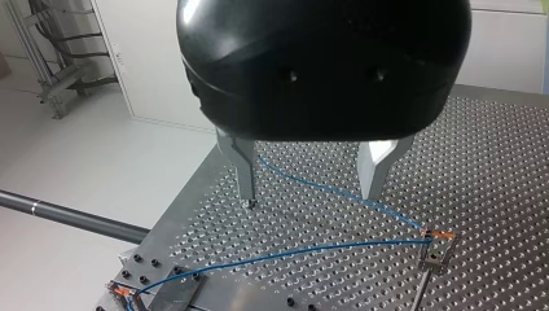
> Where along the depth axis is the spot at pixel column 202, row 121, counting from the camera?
2.01m
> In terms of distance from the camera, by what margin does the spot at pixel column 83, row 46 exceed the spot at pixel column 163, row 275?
1.63m
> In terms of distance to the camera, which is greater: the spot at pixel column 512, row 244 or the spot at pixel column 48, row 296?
The spot at pixel column 48, row 296
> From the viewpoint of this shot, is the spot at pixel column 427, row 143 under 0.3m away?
No
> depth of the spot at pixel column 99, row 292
1.42m
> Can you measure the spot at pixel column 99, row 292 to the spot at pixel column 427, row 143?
1.23m
